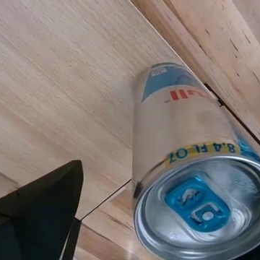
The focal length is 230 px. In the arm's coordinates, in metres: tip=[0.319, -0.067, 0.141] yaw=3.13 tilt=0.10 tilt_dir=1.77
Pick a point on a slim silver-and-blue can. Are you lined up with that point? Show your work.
Slim silver-and-blue can: at (193, 144)
Spot straight below the gripper: (173, 169)
Error right in the image ~ 0.004 m
Error up in the image ~ 0.027 m
Image right, in the arm's axes = (cos(yaw), sin(yaw)) = (cos(3.13), sin(3.13)) = (-1.000, 0.012)
Image up, in the arm's axes = (-sin(yaw), cos(yaw)) = (-0.012, -1.000)
Move = error right * image right + error up * image up = 0.004 * (-1.000, 0.012) + 0.027 * (-0.012, -1.000) = (-0.004, -0.027) m
Goal = tip + move = (0.319, -0.067) + (-0.004, -0.027) = (0.315, -0.094) m
Length of the move = sqrt((-0.004)**2 + (-0.027)**2) = 0.027 m
Lined up (within 0.02 m)? 0.027 >= 0.02, so no
